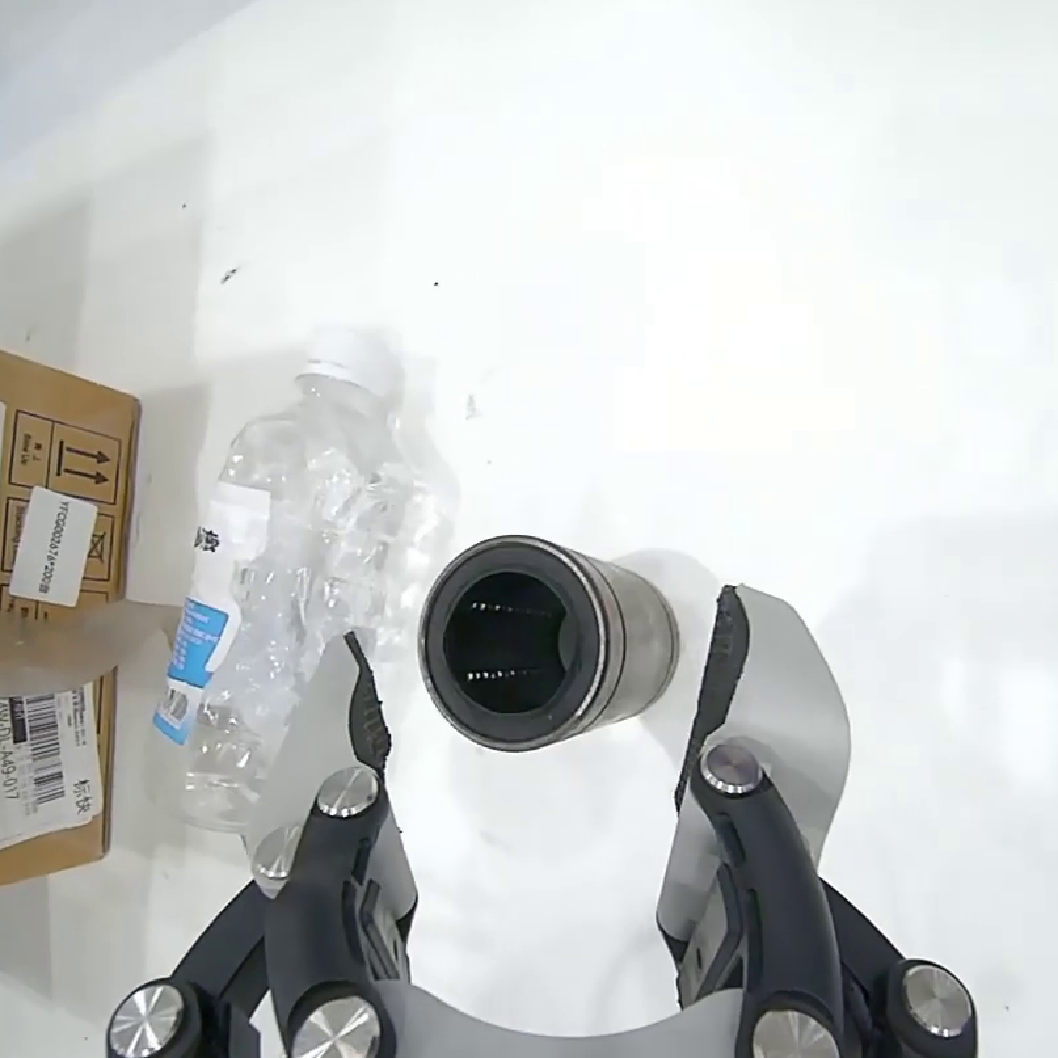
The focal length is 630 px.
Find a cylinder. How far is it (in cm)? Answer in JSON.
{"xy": [504, 612], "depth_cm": 17.4}
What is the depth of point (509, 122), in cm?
23.3
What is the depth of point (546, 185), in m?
0.227
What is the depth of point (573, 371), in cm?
22.2
